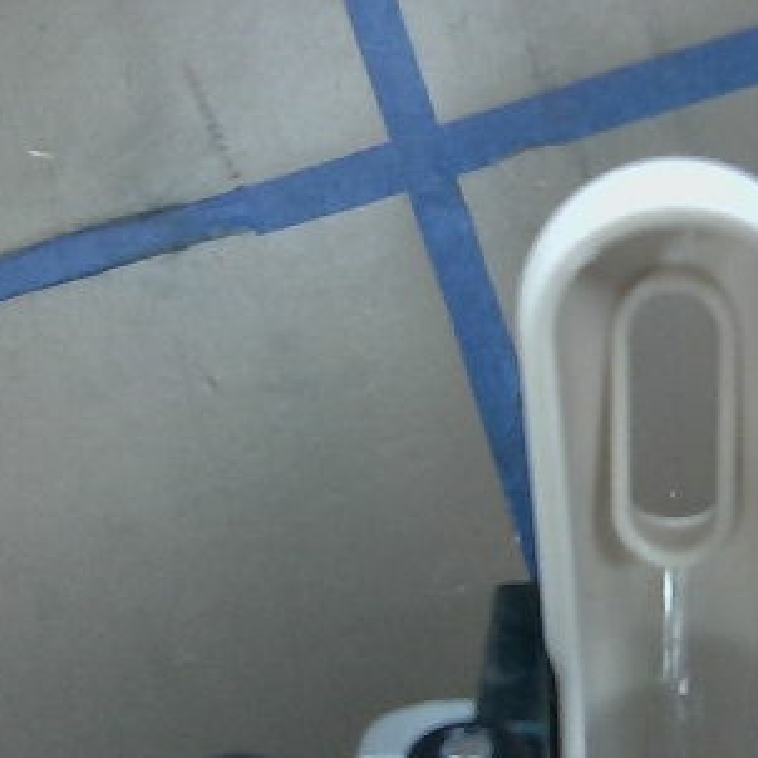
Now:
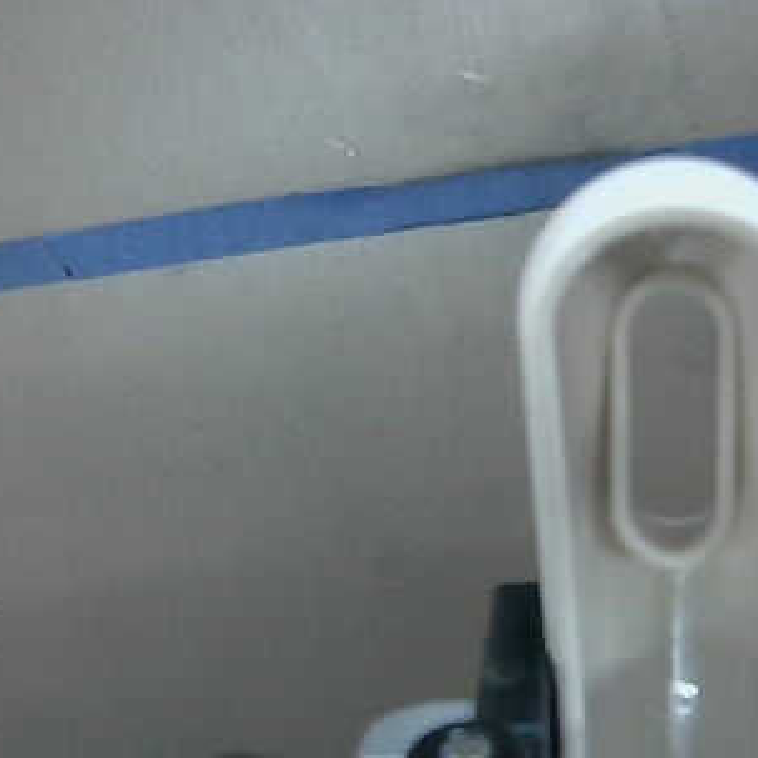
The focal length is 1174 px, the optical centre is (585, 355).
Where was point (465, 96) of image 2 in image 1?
[37, 172]
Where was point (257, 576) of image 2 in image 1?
out of view
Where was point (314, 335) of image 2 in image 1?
out of view
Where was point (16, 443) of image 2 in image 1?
out of view
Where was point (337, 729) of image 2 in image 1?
out of view
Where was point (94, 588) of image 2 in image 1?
out of view
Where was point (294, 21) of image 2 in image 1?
out of view
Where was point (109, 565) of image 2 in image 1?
out of view
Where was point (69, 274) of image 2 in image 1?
out of view
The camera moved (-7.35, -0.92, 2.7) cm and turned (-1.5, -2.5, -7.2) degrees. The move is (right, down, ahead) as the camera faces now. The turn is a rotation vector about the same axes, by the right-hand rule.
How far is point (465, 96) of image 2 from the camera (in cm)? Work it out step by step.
Same point in image 1: (37, 172)
Lens distortion: small
Corrected for the turn = (37, 172) rotated by (1.5, 2.5, 7.2) degrees = (124, 81)
Parallax in x = 124 - 465 = -341 px
Pixels from centre = 124 - 585 = -461 px
Depth = (focal length * move right - pixels from centre * move ahead) / parallax = (1174 * (-7.35) - (-461) * 2.7) / (-341) = (-8628.9 - (-1244.7)) / (-341) = -7384.2 / (-341) = 21.7 cm
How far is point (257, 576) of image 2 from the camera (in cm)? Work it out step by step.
Same point in image 1: out of view, so can't triangulate
Depth ~ 24.6 cm
